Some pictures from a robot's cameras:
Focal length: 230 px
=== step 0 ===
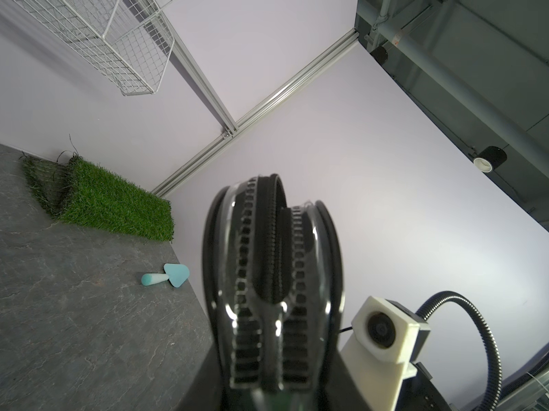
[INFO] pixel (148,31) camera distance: 46cm
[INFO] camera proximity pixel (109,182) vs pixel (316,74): pixel (109,182)
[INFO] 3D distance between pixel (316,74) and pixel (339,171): 37cm
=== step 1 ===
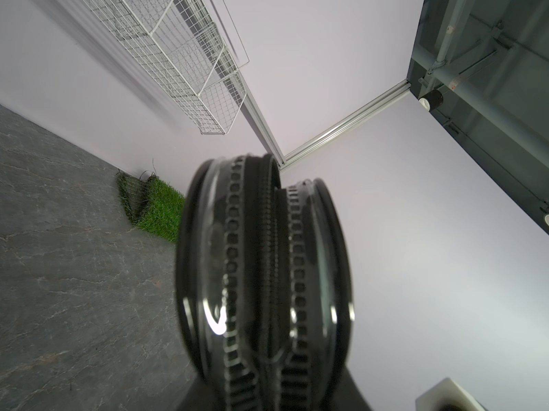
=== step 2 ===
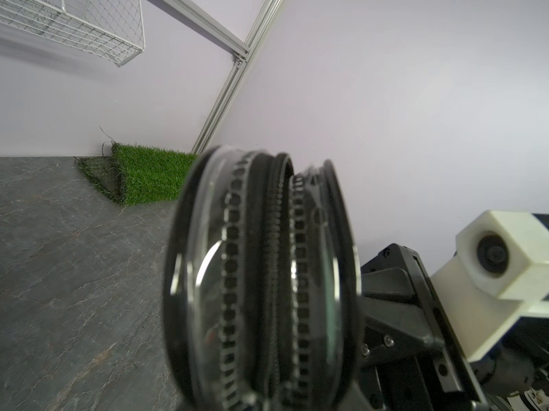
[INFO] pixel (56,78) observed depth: 43cm
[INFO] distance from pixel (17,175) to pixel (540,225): 67cm
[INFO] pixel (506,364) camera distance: 15cm
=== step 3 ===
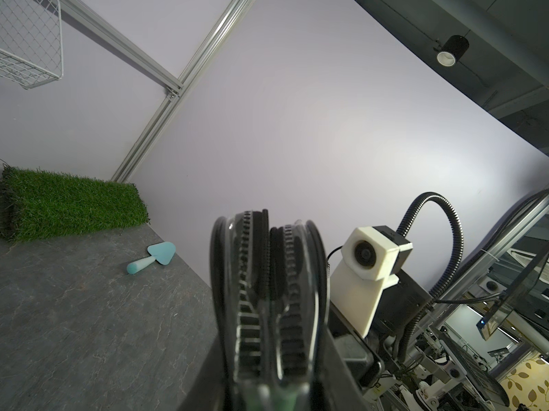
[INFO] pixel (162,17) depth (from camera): 57cm
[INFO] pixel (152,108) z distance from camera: 74cm
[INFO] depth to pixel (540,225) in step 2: 9cm
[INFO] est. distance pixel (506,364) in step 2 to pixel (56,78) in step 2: 70cm
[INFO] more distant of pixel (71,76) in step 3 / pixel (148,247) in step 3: pixel (148,247) in step 3
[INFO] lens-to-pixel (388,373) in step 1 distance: 64cm
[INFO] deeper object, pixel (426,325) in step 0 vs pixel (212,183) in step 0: pixel (212,183) in step 0
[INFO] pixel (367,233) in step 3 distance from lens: 16cm
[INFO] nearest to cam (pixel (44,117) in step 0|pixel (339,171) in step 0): pixel (44,117) in step 0
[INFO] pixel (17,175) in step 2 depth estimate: 41cm
